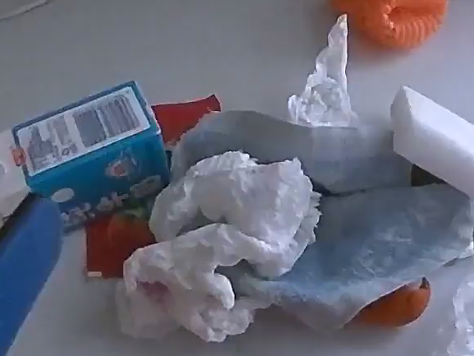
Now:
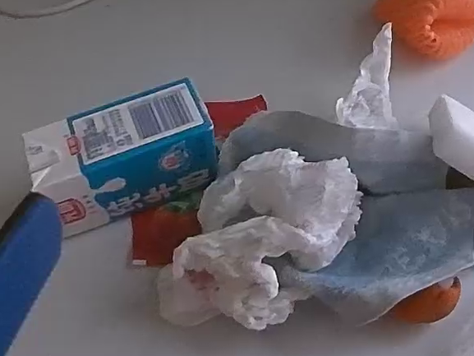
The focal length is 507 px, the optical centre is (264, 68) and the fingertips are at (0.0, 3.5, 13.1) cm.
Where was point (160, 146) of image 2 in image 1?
[106, 154]
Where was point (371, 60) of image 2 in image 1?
[327, 53]
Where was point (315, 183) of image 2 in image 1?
[267, 187]
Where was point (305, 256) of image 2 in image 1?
[261, 264]
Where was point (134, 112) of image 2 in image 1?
[79, 119]
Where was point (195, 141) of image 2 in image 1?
[142, 146]
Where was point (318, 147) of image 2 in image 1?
[273, 147]
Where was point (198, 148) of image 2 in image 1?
[146, 154]
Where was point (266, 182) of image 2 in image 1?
[217, 187]
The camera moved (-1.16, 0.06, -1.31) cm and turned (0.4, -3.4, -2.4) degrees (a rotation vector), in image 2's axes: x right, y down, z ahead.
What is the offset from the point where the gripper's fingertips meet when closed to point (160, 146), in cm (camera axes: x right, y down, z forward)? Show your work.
Same point in image 1: (106, 154)
Lens distortion: too large to triangulate
Depth ~ 26.3 cm
Right of the camera ~ -5.5 cm
Down from the camera ~ 4.2 cm
From the fingertips = (right, down, depth) - fingertips = (-5.5, 4.2, 26.3) - (0.0, 3.5, 13.1) = (-5.5, 0.7, 13.2) cm
If I closed now, would that point be between the fingertips? no
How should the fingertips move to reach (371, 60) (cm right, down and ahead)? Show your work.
Same point in image 1: (327, 53)
Lens distortion: too large to triangulate
Depth ~ 32.8 cm
Right of the camera = (x - centre x) * depth / focal length = (371 - 264) * 32.8 / 507 = 6.9 cm
Down from the camera = (y - centre y) * depth / focal length = (60 - 68) * 32.8 / 507 = -0.5 cm
From the fingertips = (right, down, depth) - fingertips = (6.9, -0.5, 32.8) - (0.0, 3.5, 13.1) = (6.9, -4.0, 19.7) cm
If I closed now, would that point be between the fingertips? no
